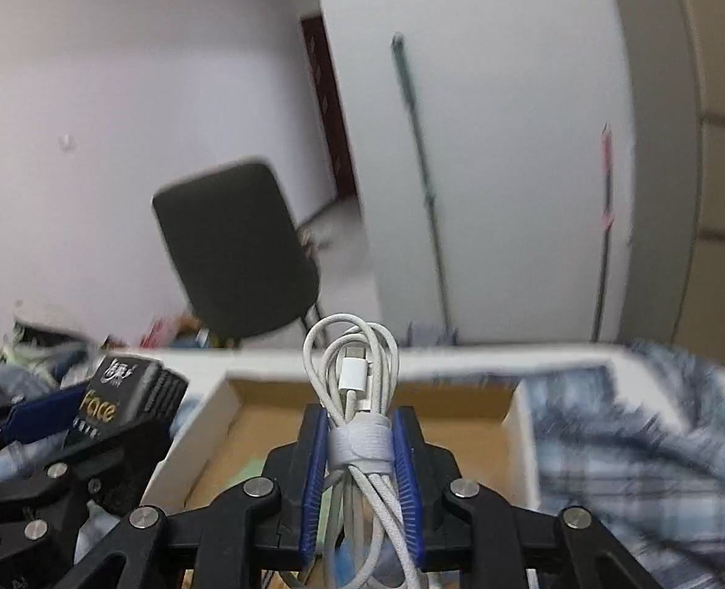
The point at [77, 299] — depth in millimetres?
It's roughly 1402 millimetres from the lens.

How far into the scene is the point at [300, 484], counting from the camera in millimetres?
81 millimetres or so.

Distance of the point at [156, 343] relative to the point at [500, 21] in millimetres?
Looks like 1973 millimetres.

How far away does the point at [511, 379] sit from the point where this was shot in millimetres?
Roughly 311 millimetres from the viewpoint.

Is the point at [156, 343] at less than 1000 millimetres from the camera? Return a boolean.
False

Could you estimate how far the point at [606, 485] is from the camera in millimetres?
That's 178 millimetres.

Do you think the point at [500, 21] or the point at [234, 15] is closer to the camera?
Going with the point at [500, 21].

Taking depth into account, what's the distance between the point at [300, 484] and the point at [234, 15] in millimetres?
I'd say 3383 millimetres.

